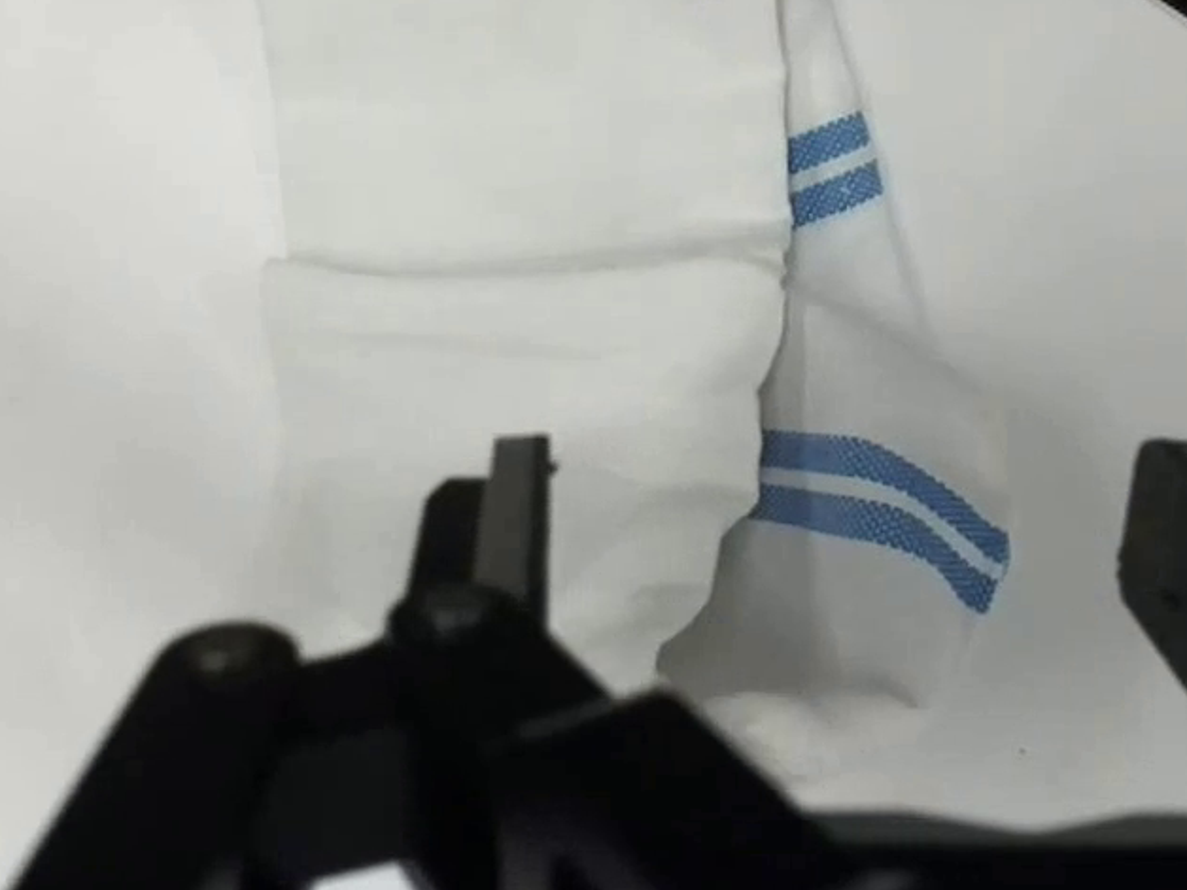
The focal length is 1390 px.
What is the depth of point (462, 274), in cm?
39.4
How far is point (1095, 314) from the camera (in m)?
0.381
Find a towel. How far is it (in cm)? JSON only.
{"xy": [592, 263], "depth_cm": 39.1}
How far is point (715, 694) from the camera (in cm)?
39.0
